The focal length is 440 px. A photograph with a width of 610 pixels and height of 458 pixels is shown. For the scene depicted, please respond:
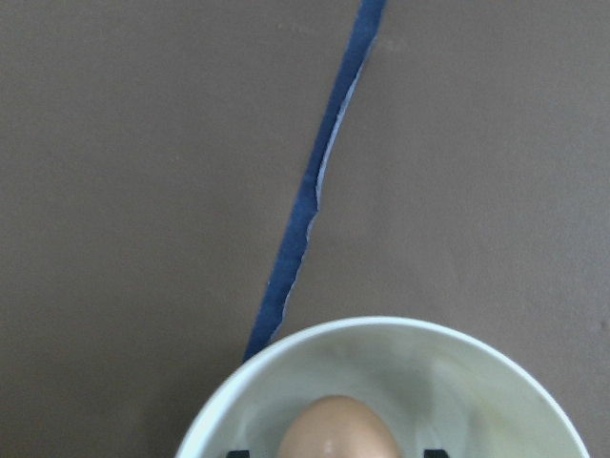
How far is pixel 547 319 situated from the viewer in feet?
0.557

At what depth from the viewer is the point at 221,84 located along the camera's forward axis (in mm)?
177

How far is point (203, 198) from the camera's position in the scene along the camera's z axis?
0.174 m

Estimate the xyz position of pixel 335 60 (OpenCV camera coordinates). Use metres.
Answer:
(0.012, -0.068, 0.177)

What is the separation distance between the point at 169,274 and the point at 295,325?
0.053 metres

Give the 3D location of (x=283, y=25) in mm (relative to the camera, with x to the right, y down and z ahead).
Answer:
(-9, -83, 179)

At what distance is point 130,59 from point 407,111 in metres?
0.113

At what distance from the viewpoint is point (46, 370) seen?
0.170m

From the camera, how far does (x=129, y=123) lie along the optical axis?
176 millimetres

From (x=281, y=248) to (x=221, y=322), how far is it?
1.43 inches

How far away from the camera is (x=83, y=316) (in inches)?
6.74

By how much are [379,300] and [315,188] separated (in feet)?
0.164

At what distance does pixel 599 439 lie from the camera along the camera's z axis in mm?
166

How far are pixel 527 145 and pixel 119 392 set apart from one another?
18.5cm

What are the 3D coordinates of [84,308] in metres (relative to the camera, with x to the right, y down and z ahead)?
(-0.086, 0.030, 0.171)

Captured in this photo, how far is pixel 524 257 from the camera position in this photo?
0.171 meters

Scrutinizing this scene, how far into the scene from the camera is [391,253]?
0.172m
